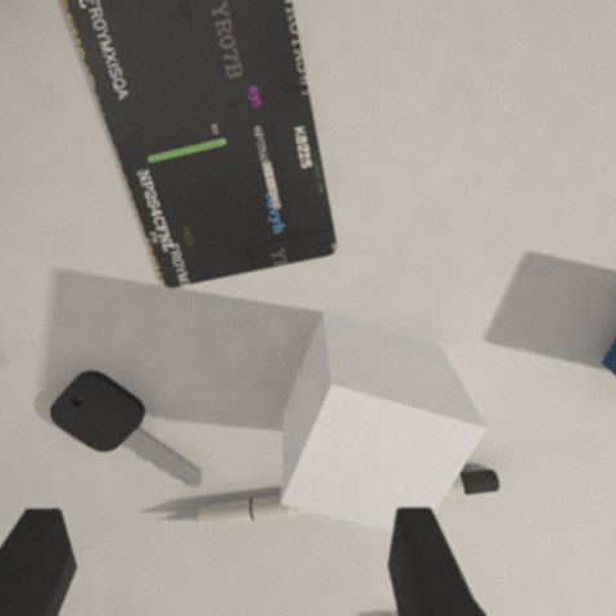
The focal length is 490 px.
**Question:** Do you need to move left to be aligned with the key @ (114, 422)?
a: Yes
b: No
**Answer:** a

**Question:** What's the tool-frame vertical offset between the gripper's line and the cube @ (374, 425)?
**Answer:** 1.4 cm up

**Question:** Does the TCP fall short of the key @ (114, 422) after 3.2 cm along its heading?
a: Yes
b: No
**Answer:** a

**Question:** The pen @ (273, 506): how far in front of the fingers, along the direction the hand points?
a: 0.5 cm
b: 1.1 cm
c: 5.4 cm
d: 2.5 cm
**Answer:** c

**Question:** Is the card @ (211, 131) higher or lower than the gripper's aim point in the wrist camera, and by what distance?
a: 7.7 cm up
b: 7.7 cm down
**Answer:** a

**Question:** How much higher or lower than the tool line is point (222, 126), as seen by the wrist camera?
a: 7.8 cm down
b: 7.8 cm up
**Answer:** b

